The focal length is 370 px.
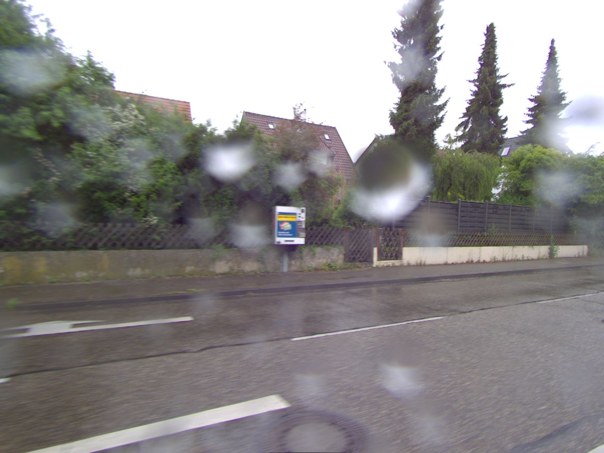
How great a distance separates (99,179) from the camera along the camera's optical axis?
831cm

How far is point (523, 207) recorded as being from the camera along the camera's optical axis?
59.4 ft

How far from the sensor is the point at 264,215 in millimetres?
12218

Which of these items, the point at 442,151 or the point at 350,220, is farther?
the point at 442,151

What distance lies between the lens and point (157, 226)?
9629mm

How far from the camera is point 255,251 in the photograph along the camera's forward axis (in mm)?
10370

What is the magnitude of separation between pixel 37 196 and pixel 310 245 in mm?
6826

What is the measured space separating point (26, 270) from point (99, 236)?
4.86 feet

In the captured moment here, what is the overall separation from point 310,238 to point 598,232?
1950cm

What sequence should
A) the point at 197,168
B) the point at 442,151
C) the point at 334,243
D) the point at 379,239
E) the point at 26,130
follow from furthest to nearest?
1. the point at 442,151
2. the point at 379,239
3. the point at 334,243
4. the point at 197,168
5. the point at 26,130

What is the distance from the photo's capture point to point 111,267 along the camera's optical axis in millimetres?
8680

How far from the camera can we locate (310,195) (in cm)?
1230

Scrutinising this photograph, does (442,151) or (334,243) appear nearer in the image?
(334,243)

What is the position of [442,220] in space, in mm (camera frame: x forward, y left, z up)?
(15305, -5843, 235)

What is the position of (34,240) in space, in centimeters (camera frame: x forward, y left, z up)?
(803, 567, -28)

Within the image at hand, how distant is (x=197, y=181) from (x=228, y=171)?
0.91 m

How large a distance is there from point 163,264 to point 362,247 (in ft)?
25.1

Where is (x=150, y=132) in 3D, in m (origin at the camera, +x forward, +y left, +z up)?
(9.01, 3.63, 2.16)

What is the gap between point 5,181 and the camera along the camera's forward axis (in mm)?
8387

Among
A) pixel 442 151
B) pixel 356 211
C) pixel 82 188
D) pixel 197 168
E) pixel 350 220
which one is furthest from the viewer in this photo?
pixel 442 151

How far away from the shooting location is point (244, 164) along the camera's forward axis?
1047 centimetres

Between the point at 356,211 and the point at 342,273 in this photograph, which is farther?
the point at 356,211

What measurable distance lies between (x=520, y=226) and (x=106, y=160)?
18.3 m
